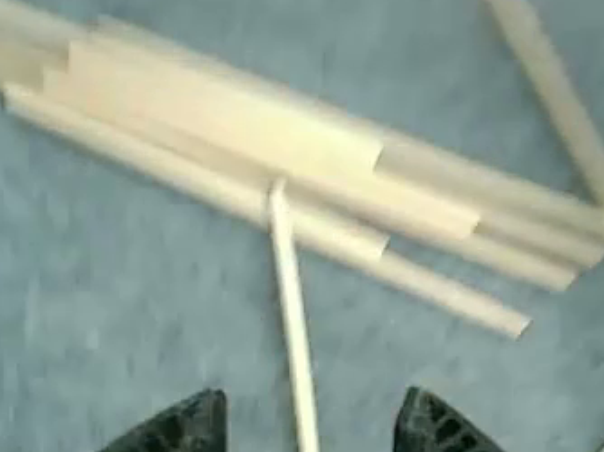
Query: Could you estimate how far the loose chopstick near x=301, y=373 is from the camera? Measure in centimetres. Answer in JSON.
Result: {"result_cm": 28.7}
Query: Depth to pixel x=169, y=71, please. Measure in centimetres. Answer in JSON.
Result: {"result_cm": 31.2}
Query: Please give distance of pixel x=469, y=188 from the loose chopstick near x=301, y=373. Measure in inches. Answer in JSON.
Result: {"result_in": 3.7}
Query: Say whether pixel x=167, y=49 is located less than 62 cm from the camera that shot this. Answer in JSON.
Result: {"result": true}
